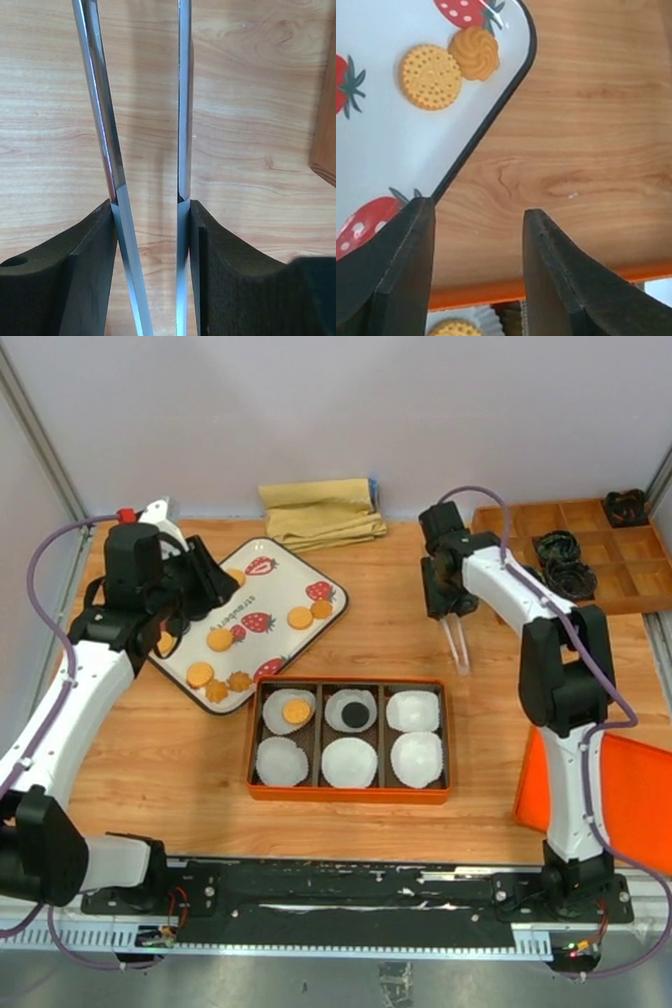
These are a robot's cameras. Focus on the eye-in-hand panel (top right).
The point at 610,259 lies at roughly 18.5 in from the camera.
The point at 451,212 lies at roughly 15.7 in from the camera.
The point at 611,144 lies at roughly 19.1 in from the camera.
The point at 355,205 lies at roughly 14.2 in from the camera.
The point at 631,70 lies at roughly 19.9 in from the camera.
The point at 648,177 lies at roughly 19.8 in from the camera.
